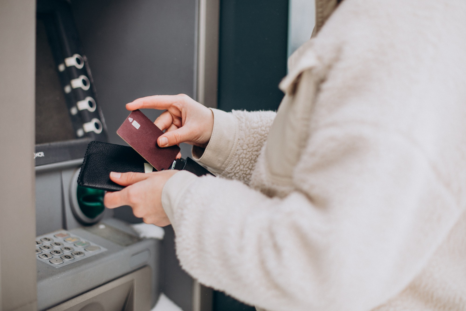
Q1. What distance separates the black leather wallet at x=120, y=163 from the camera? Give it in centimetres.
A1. Close to 52.0 centimetres.

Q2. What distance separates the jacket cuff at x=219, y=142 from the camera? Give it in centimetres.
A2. Close to 56.4 centimetres.

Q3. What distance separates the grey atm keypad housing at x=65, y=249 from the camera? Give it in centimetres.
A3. Close to 55.8 centimetres.

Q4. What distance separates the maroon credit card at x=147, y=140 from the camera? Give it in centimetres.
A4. Close to 50.7 centimetres.

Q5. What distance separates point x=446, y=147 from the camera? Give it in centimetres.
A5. Close to 30.2 centimetres.

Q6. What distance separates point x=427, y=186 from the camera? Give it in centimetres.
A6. Close to 30.0 centimetres.

